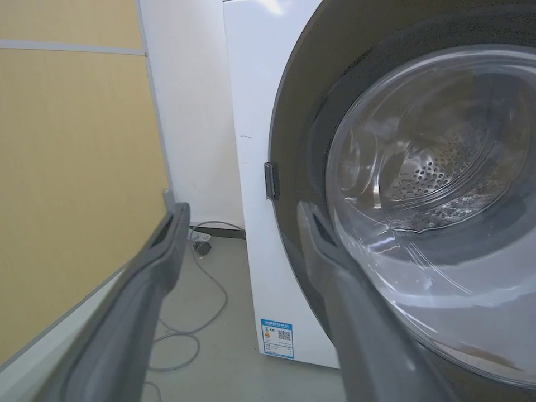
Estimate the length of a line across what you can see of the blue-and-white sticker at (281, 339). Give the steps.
Real span: about 6.7 cm
Endpoints: (263, 339), (292, 339)
Span in pixels = 292 - 263 = 29 px
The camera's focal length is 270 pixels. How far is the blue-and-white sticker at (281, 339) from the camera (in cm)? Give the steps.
Depth = focal length * real span / span in pixels = 270 * 6.7 / 29 = 62.4 cm
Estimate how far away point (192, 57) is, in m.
1.00
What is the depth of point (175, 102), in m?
1.08
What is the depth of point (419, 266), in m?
0.46
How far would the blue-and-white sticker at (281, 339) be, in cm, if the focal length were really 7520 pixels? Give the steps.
Depth = focal length * real span / span in pixels = 7520 * 6.7 / 29 = 1737.4 cm
